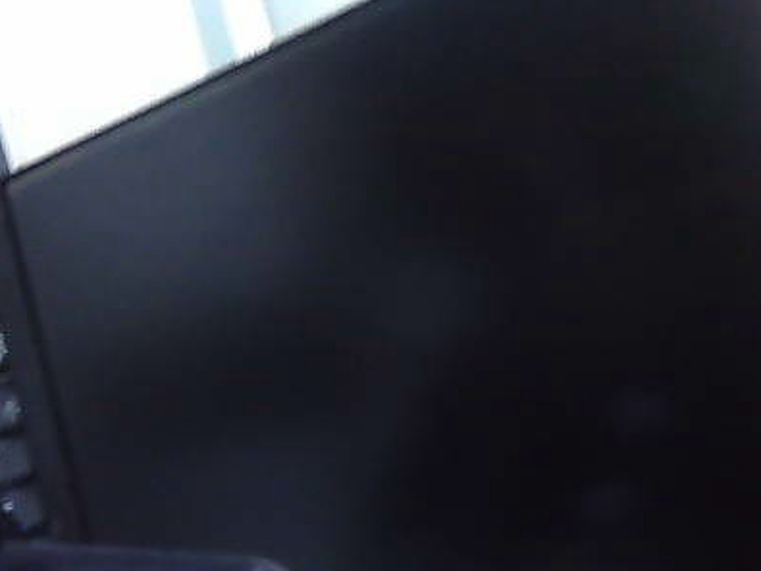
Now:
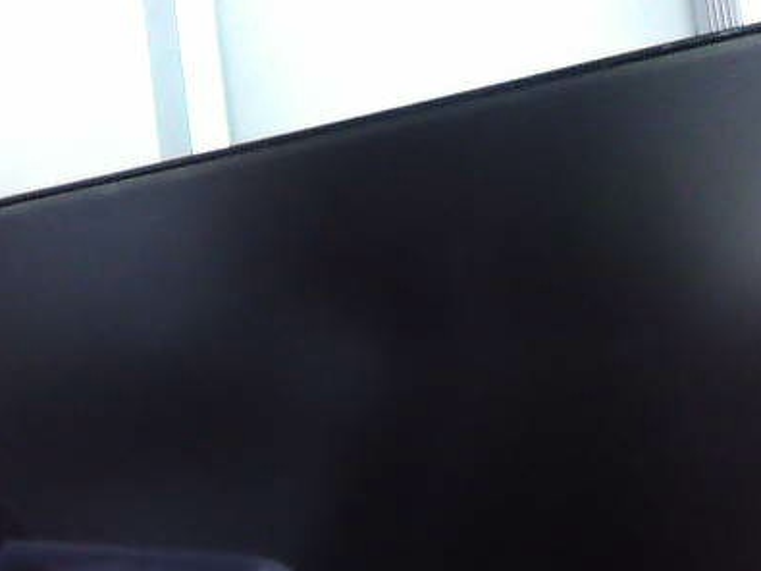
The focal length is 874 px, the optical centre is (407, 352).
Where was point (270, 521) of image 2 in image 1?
[366, 435]
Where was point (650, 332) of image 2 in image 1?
[750, 163]
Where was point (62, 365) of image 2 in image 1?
[138, 309]
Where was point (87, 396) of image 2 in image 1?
[167, 336]
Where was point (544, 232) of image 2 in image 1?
[614, 73]
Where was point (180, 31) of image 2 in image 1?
out of view
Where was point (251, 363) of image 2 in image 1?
[321, 275]
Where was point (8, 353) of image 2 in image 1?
[86, 307]
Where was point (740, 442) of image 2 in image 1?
out of view
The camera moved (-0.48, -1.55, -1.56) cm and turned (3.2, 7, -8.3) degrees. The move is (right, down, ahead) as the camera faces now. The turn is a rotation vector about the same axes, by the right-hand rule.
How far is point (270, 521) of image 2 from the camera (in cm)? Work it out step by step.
Same point in image 1: (366, 435)
Lens distortion: small
Corrected for the turn = (366, 435) rotated by (-3.2, -7, 8.3) degrees = (242, 471)
Shift in y = 471 - 521 = -50 px
Pixels from centre = 471 - 352 = 119 px
Depth = (focal length · move down - pixels from centre · move ahead) / shift = (874 · (-1.55) - 119 · (-1.56)) / (-50) = (-1354.7 - (-185.64)) / (-50) = -1169.06 / (-50) = 23.4 cm
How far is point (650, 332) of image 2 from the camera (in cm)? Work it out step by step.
Same point in image 1: (750, 163)
Lens distortion: small
Corrected for the turn = (750, 163) rotated by (-3.2, -7, 8.3) degrees = (649, 261)
Shift in y = 261 - 332 = -71 px
Pixels from centre = 261 - 352 = -91 px
Depth = (focal length · move down - pixels from centre · move ahead) / shift = (874 · (-1.55) - (-91) · (-1.56)) / (-71) = (-1354.7 - 141.96) / (-71) = -1496.66 / (-71) = 21.1 cm
